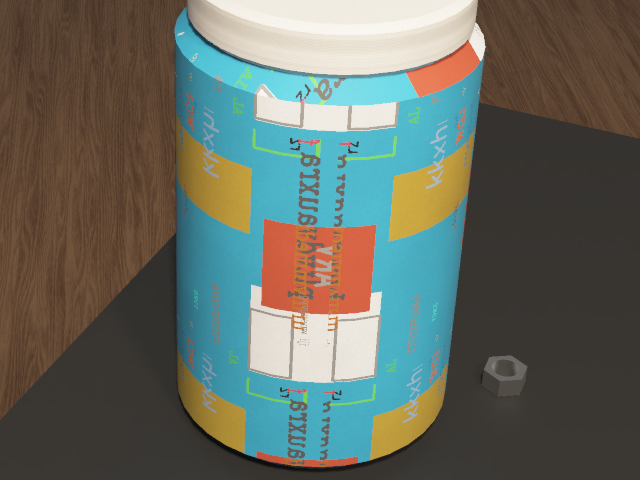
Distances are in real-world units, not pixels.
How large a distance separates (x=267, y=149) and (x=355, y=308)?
5.5cm

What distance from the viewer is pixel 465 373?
49.6cm

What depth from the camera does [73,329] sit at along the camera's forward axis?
1305mm

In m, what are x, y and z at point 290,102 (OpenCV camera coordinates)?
(-0.007, -0.035, 0.380)

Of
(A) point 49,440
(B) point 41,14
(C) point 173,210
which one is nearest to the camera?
(A) point 49,440

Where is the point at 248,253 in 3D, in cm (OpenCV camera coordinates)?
(-2.0, 0.4, 41.0)

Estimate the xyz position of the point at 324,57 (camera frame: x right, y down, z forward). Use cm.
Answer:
(0.1, -4.6, 37.6)

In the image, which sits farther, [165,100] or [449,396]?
[165,100]

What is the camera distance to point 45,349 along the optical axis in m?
1.279

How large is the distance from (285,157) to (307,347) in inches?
2.40

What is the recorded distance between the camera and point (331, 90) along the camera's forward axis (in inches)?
14.97

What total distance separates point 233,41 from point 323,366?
0.099 metres

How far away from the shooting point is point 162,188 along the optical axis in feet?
4.953

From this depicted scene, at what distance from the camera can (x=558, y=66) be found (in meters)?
1.785

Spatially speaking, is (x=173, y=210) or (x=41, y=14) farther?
(x=41, y=14)

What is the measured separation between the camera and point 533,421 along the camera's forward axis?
1.565 feet

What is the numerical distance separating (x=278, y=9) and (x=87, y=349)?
0.166 m

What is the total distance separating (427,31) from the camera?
0.381 m

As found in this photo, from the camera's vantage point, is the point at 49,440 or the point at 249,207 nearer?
the point at 249,207

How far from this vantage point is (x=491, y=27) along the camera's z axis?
6.133 ft

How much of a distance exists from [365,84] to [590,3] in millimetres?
1623

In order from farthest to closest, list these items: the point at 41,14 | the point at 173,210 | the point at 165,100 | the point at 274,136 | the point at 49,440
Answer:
the point at 41,14, the point at 165,100, the point at 173,210, the point at 49,440, the point at 274,136

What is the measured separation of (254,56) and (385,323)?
0.088m
